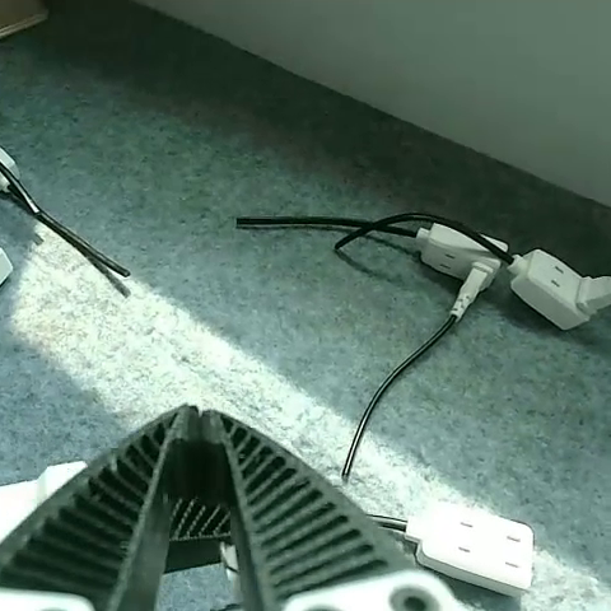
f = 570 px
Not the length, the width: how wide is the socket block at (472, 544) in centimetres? 3.4
